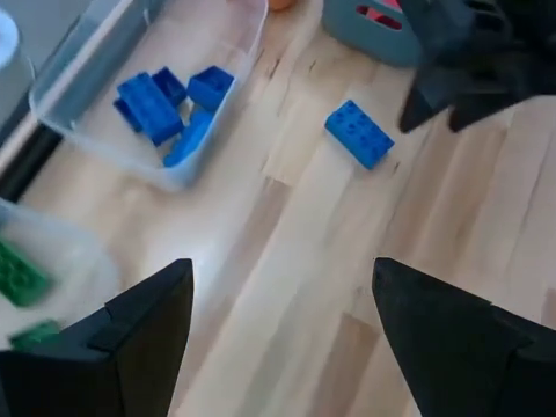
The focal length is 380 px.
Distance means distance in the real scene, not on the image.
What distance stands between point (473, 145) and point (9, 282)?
0.465 meters

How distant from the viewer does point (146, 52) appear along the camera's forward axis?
39.1 centimetres

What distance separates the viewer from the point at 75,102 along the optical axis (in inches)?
13.90

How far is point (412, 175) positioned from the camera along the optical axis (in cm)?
39.6

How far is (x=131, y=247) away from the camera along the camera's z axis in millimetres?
340

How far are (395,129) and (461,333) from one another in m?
0.364

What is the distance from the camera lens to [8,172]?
0.327 m

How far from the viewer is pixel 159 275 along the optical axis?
0.301ft

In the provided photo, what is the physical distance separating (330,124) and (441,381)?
12.91 inches

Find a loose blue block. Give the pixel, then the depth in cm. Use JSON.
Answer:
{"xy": [359, 133], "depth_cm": 37.8}

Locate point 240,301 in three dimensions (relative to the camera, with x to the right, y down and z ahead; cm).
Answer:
(-3.5, 8.5, 34.0)

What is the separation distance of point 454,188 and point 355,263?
134mm

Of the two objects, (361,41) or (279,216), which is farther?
(361,41)

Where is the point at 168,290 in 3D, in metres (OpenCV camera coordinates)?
(-0.024, 0.018, 0.081)

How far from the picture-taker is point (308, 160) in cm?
38.6

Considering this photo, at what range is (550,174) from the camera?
41.6cm

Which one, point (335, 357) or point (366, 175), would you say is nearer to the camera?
point (335, 357)

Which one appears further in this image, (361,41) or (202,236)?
(361,41)
